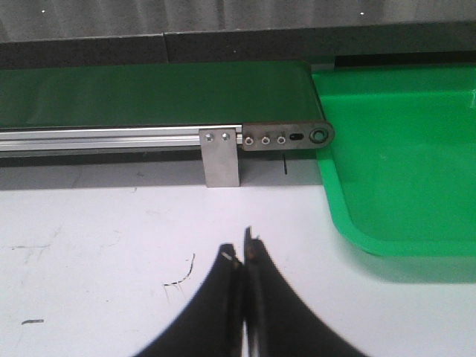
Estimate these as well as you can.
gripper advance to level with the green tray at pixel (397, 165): 256 millimetres
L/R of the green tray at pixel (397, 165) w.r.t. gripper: right
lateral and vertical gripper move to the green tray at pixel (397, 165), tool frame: 160 millimetres right; 57 millimetres down
